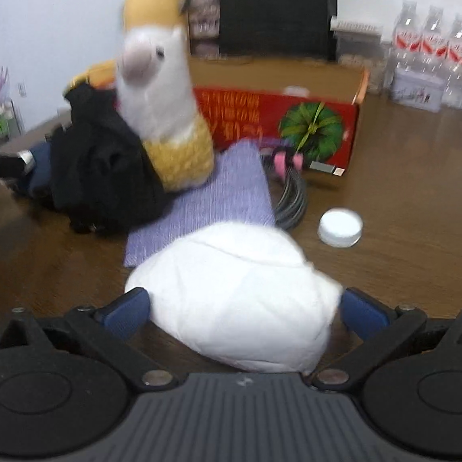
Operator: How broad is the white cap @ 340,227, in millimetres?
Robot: ~30 mm
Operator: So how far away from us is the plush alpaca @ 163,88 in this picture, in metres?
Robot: ~0.164 m
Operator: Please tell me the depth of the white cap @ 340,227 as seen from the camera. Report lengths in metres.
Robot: ~0.194 m
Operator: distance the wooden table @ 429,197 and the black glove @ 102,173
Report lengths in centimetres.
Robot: ~26.6 cm
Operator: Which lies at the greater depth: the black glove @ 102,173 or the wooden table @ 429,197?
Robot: The wooden table
